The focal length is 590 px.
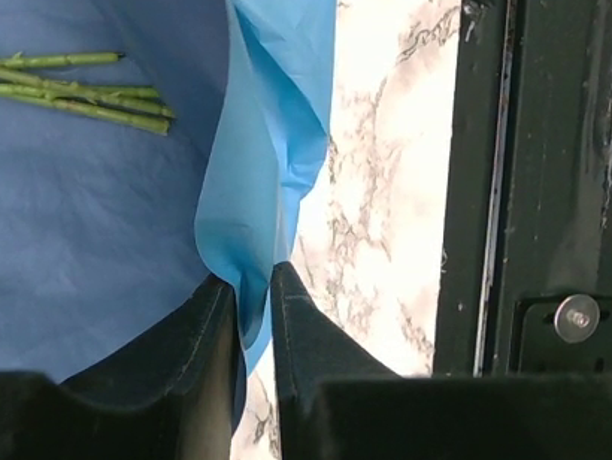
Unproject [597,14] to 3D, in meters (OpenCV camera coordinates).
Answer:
(0.163, -0.121, 0.326)

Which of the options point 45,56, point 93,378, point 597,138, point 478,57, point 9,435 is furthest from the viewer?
point 597,138

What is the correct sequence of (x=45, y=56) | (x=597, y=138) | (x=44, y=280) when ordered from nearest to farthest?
(x=45, y=56)
(x=44, y=280)
(x=597, y=138)

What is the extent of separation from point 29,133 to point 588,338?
1.105 feet

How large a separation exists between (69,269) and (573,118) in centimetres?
28.8

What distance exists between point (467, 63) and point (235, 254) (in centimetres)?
23.8

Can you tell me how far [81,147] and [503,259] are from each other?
24.1 cm

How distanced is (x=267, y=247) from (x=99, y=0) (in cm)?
17.9

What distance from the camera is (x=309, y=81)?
26.6 centimetres

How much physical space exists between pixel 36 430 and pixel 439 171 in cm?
30.5

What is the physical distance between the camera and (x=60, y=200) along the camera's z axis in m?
0.278

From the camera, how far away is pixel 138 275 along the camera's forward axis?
0.295 m

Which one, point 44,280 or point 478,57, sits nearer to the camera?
point 44,280

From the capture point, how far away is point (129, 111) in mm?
277

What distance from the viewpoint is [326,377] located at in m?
0.079

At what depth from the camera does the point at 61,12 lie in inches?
10.21

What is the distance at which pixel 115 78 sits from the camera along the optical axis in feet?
0.894

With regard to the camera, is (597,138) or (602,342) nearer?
(597,138)

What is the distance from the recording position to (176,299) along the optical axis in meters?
0.303

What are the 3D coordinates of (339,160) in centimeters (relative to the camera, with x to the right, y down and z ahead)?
(1.7, -3.7, 30.9)

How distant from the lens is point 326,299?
0.324m

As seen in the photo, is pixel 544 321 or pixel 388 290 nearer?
pixel 388 290

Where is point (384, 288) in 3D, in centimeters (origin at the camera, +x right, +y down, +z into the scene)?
(4.3, 3.2, 33.1)
